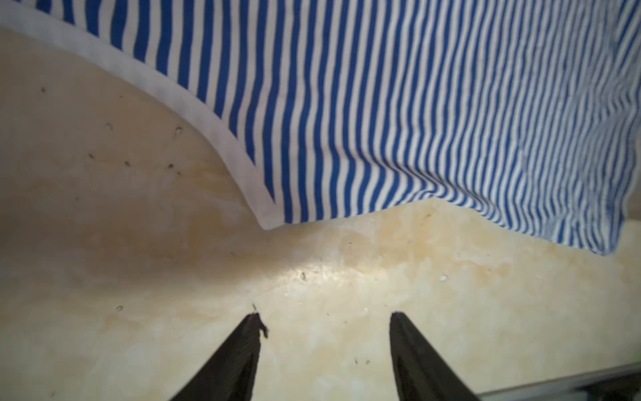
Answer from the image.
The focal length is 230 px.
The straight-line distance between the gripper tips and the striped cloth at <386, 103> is 5.1 in.
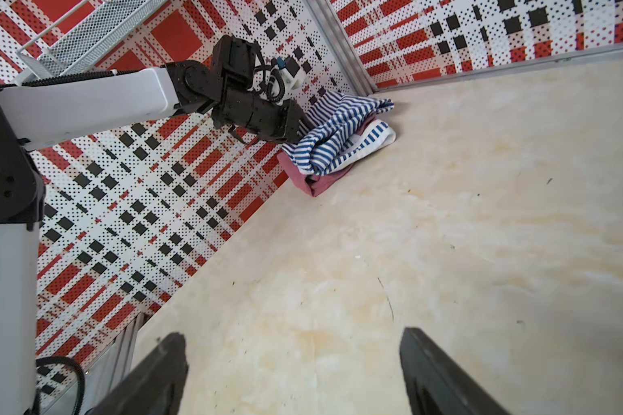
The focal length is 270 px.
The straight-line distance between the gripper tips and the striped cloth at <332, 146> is 14.5 in.
